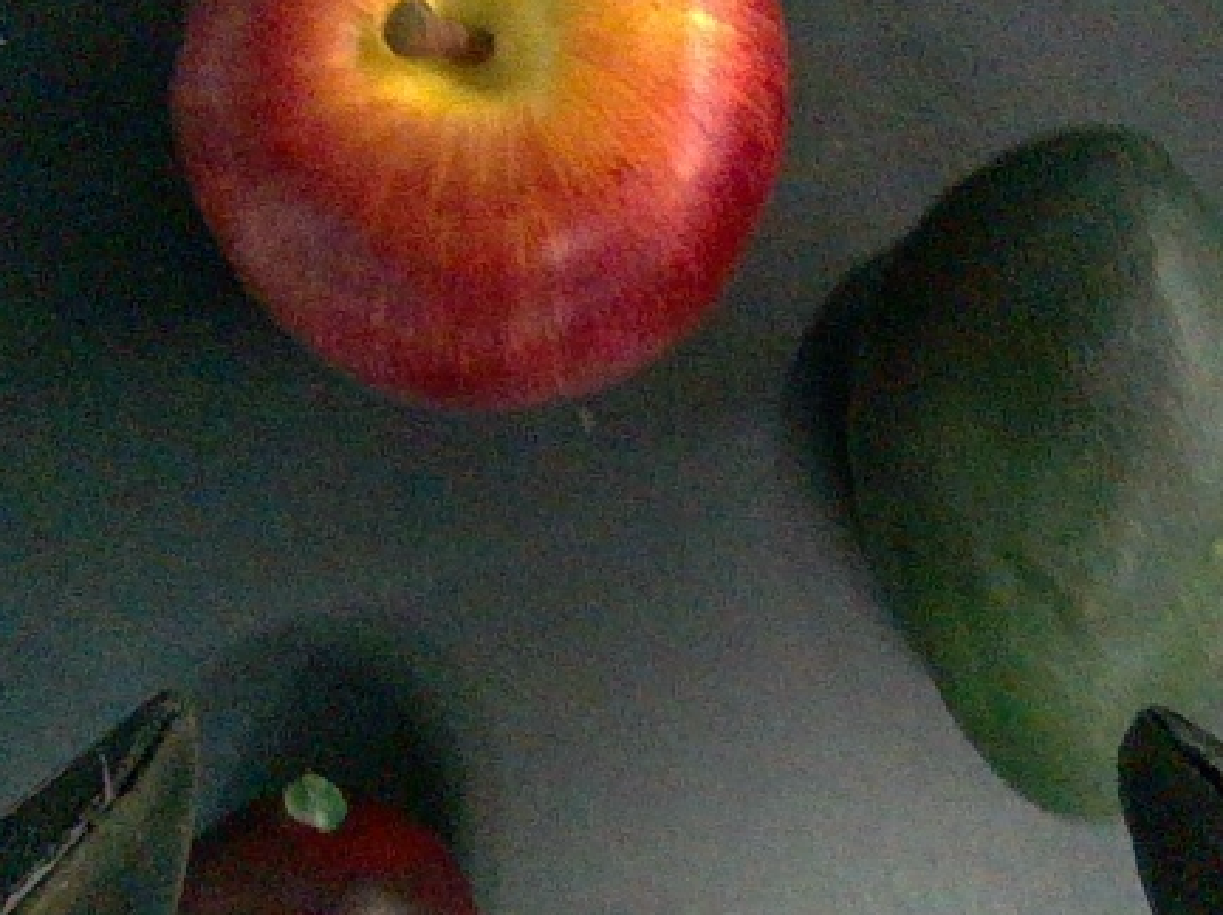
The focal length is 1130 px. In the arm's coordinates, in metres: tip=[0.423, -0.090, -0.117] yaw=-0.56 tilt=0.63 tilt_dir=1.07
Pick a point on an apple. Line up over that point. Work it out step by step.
Apple: at (481, 86)
Where the gripper would land: (632, 678)
Offset right in the picture ≈ -0.019 m
Offset up in the picture ≈ 0.067 m
Picture right, in the arm's axes = (cos(yaw), sin(yaw)) = (cos(-0.56), sin(-0.56)) = (0.847, -0.531)
Picture up, in the arm's axes = (-sin(yaw), cos(yaw)) = (0.531, 0.847)
Move = offset right * picture right + offset up * picture up = -0.019 * (0.847, -0.531) + 0.067 * (0.531, 0.847) = (0.019, 0.067) m
Goal = tip + move = (0.423, -0.090) + (0.019, 0.067) = (0.442, -0.023) m
Distance to move = sqrt(0.019^2 + 0.067^2) = 0.070 m
Lined up before the move (within 0.02 m)? 0.070 >= 0.02, so no
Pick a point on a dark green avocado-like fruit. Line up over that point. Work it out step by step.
Dark green avocado-like fruit: at (1069, 425)
Where the gripper would land: (632, 678)
Offset right in the picture ≈ 0.053 m
Offset up in the picture ≈ 0.034 m
Picture right, in the arm's axes = (cos(yaw), sin(yaw)) = (cos(-0.56), sin(-0.56)) = (0.847, -0.531)
Picture up, in the arm's axes = (-sin(yaw), cos(yaw)) = (0.531, 0.847)
Move = offset right * picture right + offset up * picture up = 0.053 * (0.847, -0.531) + 0.034 * (0.531, 0.847) = (0.063, 0.001) m
Goal = tip + move = (0.423, -0.090) + (0.063, 0.001) = (0.486, -0.089) m
Distance to move = sqrt(0.063^2 + 0.001^2) = 0.063 m
Lined up before the move (within 0.02 m)? 0.063 >= 0.02, so no
